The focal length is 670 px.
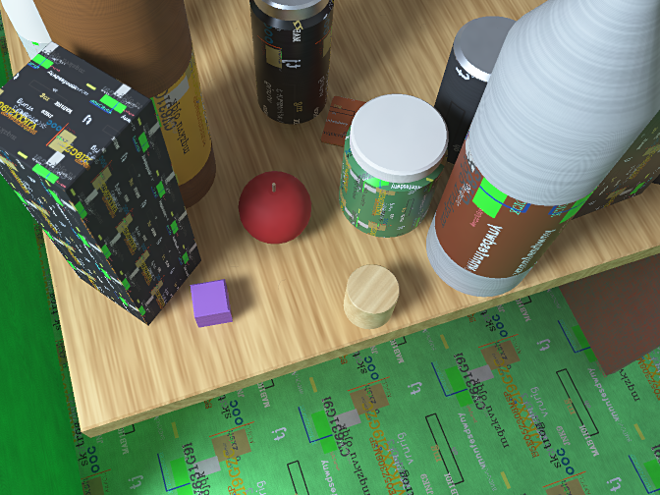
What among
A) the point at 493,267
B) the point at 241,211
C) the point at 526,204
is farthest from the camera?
the point at 241,211

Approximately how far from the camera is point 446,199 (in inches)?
19.60

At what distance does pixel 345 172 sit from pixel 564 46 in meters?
0.224

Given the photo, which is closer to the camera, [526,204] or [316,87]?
[526,204]

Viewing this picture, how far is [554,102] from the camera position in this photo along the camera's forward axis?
0.345 m

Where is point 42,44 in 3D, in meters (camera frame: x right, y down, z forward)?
(-0.222, -0.157, 0.507)

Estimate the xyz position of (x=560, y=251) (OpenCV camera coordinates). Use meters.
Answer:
(0.193, 0.004, 0.579)

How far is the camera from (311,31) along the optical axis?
0.514m

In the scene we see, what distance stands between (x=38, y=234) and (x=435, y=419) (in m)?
0.918

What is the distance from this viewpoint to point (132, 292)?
18.55 inches

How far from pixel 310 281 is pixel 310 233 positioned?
0.146ft

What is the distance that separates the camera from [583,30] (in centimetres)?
32.4

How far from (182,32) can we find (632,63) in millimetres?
262

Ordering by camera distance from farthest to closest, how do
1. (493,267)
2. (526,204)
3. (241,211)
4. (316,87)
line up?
(316,87), (241,211), (493,267), (526,204)

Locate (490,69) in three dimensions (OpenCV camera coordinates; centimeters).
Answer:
(11.8, -13.1, 50.3)

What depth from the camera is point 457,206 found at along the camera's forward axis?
1.563 ft

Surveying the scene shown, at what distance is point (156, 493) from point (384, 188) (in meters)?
0.945

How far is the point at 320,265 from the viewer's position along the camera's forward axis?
1.846 feet

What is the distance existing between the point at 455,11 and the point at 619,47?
39.5 cm

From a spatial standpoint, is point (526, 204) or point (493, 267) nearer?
point (526, 204)

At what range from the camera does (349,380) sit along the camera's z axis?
132.7 cm

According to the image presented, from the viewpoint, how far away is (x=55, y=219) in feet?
1.345
